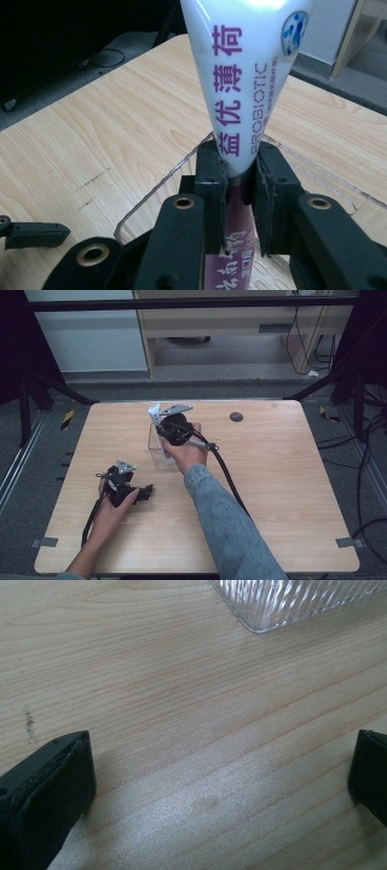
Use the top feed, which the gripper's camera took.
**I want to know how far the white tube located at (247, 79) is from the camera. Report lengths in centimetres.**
Close to 7.0 cm.

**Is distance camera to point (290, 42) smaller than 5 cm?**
no

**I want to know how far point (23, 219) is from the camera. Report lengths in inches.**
Looks like 9.9 in.

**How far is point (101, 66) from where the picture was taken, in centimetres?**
Roughly 154.7 cm from the viewpoint.

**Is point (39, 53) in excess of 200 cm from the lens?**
no

